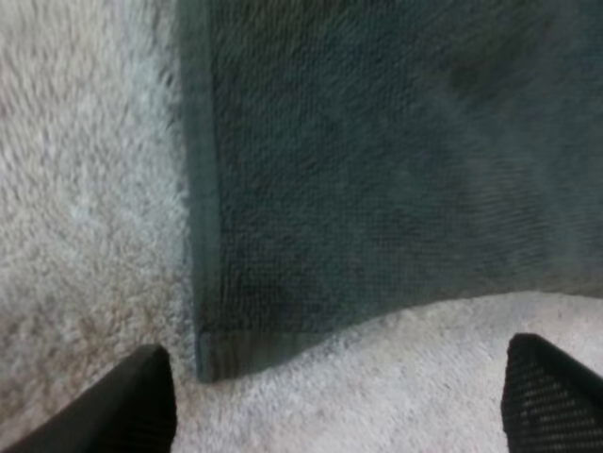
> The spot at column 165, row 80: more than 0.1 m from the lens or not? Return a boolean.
true
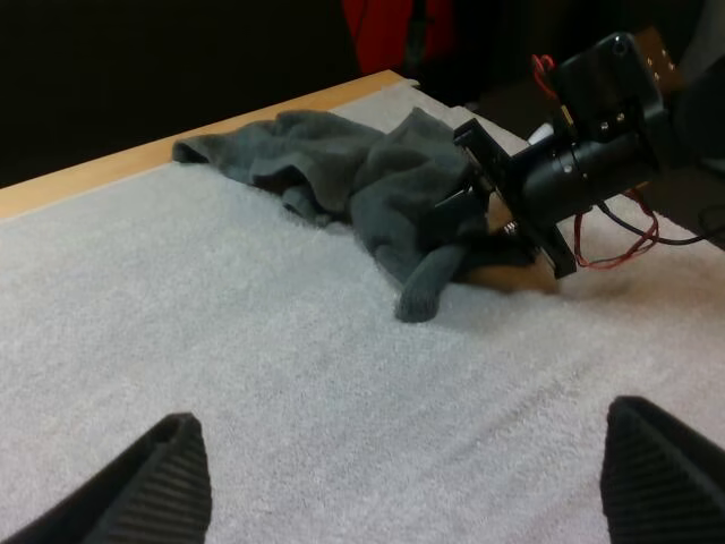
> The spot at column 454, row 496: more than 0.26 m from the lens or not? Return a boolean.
true
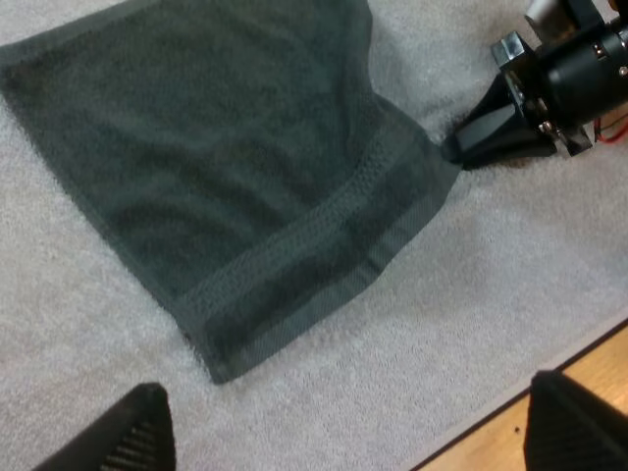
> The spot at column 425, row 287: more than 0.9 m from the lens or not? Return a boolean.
false
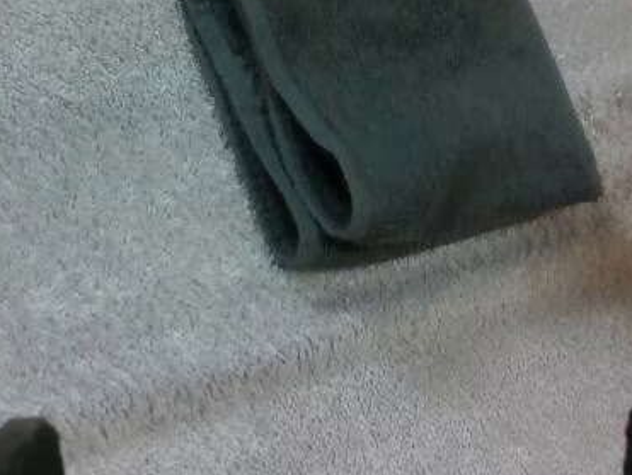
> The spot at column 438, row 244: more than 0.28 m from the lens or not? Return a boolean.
true
